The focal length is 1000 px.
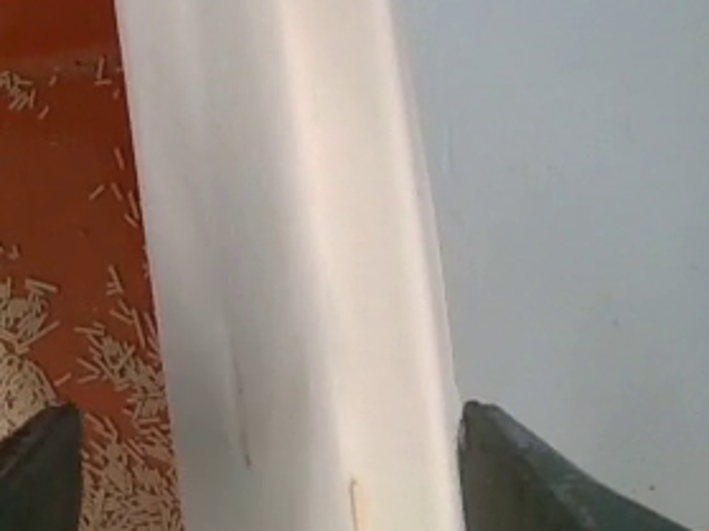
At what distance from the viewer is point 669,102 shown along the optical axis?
0.296 metres

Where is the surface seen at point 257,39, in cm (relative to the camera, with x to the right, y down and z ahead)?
(-1.8, -4.0, 17.9)

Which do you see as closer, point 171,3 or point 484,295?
point 171,3

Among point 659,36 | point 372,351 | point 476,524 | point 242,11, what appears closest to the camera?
point 476,524

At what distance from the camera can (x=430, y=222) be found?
299 mm

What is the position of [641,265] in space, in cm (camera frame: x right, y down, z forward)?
(8.5, 0.0, 30.3)

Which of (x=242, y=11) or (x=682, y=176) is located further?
(x=682, y=176)

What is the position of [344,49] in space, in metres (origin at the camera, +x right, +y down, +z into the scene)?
(-0.002, -0.042, 0.194)

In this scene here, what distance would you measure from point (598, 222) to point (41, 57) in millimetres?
176

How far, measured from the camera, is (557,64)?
0.963 feet

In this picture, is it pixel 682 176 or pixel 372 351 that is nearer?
pixel 372 351

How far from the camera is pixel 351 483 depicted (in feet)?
0.650

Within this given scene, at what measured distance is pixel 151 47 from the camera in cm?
14.7

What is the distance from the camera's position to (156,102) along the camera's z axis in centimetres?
14.8

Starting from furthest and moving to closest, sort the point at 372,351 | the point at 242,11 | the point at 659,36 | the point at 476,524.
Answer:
the point at 659,36, the point at 372,351, the point at 242,11, the point at 476,524

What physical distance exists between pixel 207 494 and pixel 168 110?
0.059 m

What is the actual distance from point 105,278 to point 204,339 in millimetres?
169

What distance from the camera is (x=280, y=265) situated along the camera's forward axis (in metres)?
0.176

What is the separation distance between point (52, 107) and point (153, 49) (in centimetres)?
17.3

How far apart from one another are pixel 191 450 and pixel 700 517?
210 millimetres

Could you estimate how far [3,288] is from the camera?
0.313 meters

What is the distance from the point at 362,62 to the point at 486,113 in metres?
0.107

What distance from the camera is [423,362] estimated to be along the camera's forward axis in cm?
19.9
